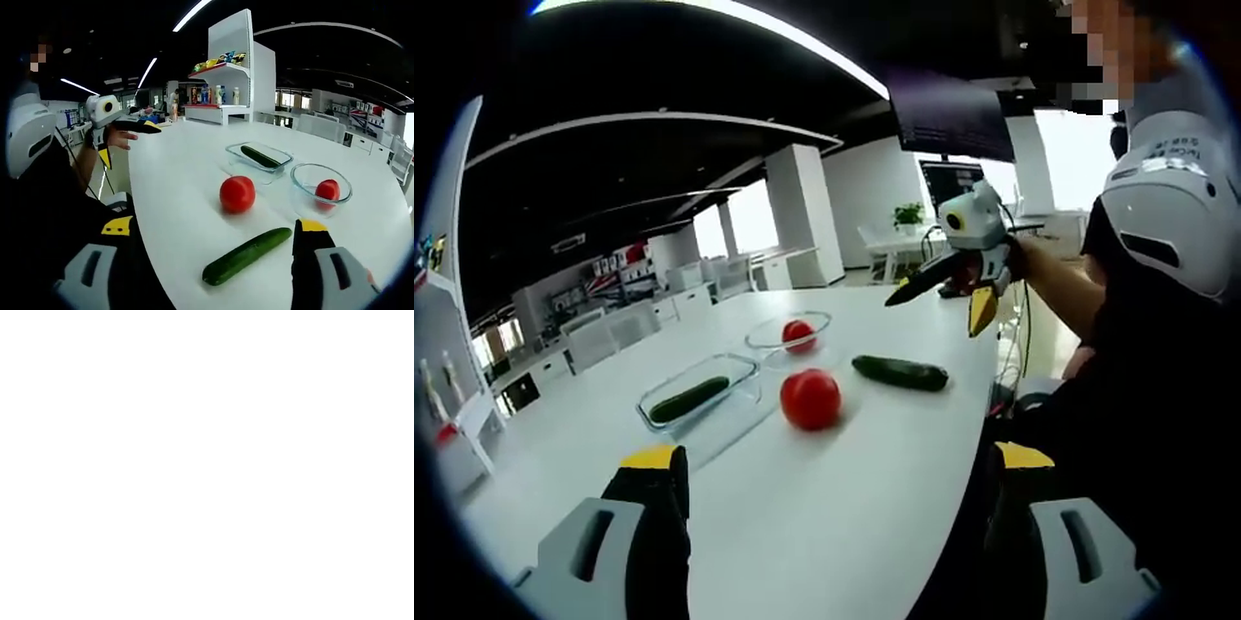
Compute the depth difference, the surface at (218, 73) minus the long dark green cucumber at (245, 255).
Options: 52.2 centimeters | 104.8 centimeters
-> 104.8 centimeters
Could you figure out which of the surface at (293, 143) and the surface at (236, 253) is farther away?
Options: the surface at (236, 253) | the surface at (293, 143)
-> the surface at (293, 143)
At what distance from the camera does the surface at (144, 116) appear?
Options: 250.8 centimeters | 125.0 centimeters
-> 125.0 centimeters
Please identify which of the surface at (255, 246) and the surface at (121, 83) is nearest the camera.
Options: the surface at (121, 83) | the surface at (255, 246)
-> the surface at (255, 246)
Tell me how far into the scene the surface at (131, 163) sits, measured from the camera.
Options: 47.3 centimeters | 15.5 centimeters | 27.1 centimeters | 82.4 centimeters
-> 47.3 centimeters
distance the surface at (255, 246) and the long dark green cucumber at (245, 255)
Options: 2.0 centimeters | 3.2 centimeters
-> 2.0 centimeters
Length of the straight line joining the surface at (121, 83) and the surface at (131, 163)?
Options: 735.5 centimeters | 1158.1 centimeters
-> 735.5 centimeters
